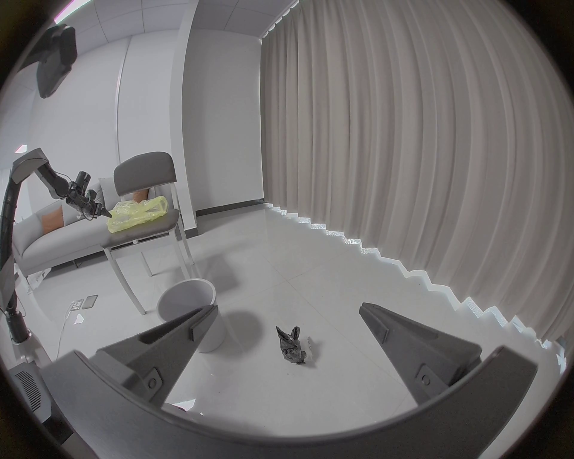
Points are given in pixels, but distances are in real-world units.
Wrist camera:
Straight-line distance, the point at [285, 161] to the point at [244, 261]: 1318mm.
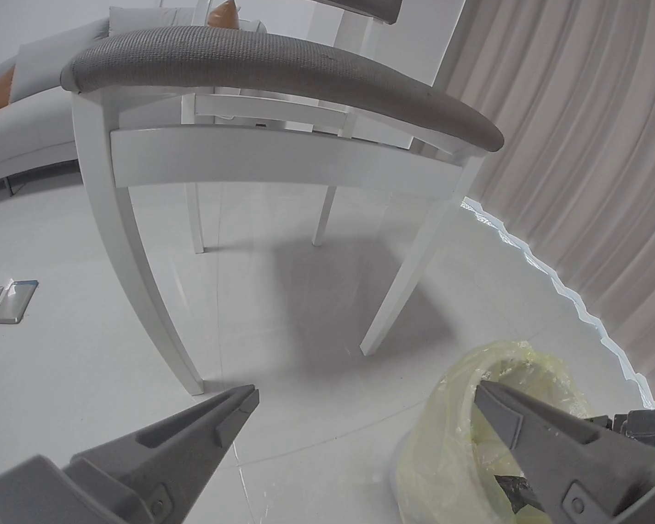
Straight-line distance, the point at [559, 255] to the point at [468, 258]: 655mm.
